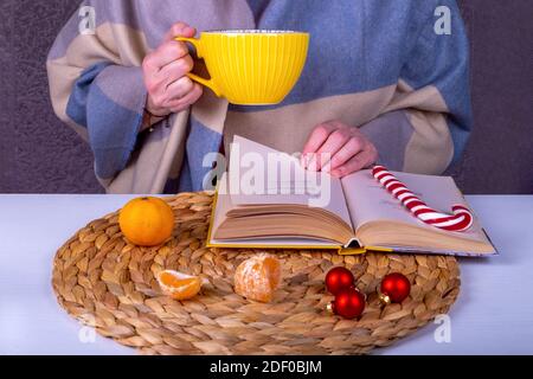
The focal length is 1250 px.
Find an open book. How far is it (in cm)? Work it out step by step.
Location: (328, 210)
Endpoints: (217, 193), (487, 236)
Span in the image = sqrt((487 - 217)^2 + (236 - 193)^2) = 273 px
Actual span: about 28.2 cm
Depth = focal length * actual span / span in the image = 1250 * 28.2 / 273 = 129.1 cm
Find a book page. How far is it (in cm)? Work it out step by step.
Location: (393, 210)
Endpoints: (345, 193), (477, 220)
Span in the image = sqrt((477 - 345)^2 + (220 - 193)^2) = 135 px
Actual span: about 15.0 cm
Depth = focal length * actual span / span in the image = 1250 * 15.0 / 135 = 138.9 cm
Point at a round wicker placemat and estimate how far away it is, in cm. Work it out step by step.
Location: (223, 314)
Endpoints: (56, 282), (447, 310)
Span in the image = sqrt((447 - 56)^2 + (310 - 282)^2) = 392 px
Actual span: about 36.4 cm
Depth = focal length * actual span / span in the image = 1250 * 36.4 / 392 = 116.1 cm
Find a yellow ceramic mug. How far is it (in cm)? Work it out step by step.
Location: (251, 64)
Endpoints: (177, 39), (304, 64)
Span in the image = sqrt((304 - 177)^2 + (64 - 39)^2) = 129 px
Actual span: about 14.0 cm
Depth = focal length * actual span / span in the image = 1250 * 14.0 / 129 = 135.7 cm
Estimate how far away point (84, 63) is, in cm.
174.9
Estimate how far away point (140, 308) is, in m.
1.150
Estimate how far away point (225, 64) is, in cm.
133.9
